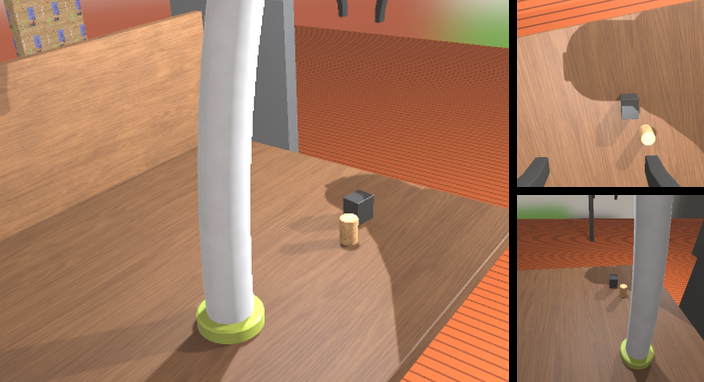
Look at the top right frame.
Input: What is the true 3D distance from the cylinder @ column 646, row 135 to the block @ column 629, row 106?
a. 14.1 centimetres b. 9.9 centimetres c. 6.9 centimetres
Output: c. 6.9 centimetres
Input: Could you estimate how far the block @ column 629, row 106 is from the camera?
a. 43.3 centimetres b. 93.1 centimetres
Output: a. 43.3 centimetres
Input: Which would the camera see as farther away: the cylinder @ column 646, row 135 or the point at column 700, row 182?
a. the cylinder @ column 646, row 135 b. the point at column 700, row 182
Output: b. the point at column 700, row 182
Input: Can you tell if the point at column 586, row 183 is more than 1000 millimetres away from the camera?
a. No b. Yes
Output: a. No
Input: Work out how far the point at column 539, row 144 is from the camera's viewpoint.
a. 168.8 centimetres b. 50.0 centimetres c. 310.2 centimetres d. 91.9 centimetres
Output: b. 50.0 centimetres
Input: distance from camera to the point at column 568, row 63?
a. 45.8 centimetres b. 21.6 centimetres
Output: a. 45.8 centimetres
